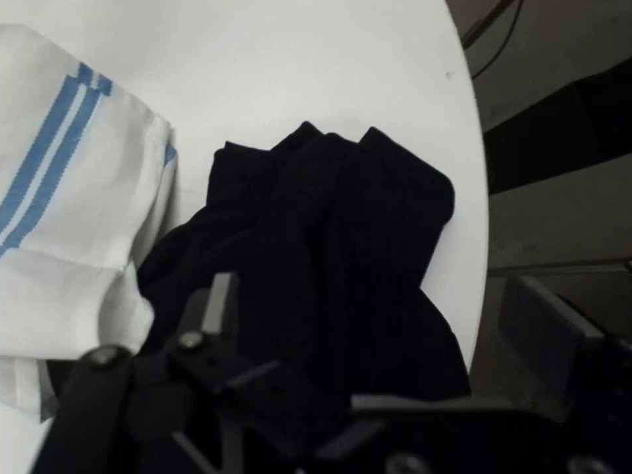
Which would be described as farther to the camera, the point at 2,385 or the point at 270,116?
the point at 270,116

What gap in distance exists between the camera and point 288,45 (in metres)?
0.385

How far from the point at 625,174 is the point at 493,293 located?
1.683ft

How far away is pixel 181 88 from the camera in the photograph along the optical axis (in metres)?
0.369

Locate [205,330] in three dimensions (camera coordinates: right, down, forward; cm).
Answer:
(-2.8, 2.3, 12.0)

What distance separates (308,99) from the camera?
0.383 metres

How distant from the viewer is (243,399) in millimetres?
89

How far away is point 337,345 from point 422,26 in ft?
0.899

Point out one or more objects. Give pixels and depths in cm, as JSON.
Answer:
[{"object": "black shirt", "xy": [328, 263], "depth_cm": 31.3}, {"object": "white cloth", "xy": [20, 178], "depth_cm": 27.5}]

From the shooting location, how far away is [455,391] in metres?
0.323

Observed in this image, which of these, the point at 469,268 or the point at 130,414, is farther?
the point at 469,268

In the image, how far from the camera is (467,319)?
37.7 centimetres

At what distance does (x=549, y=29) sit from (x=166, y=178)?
1521 mm

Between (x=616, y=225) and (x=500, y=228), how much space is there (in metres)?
0.316

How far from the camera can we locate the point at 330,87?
387 millimetres

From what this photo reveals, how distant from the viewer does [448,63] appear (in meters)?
0.407

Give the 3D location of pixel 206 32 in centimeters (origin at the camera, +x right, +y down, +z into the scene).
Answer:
(-8.7, -16.2, 37.7)
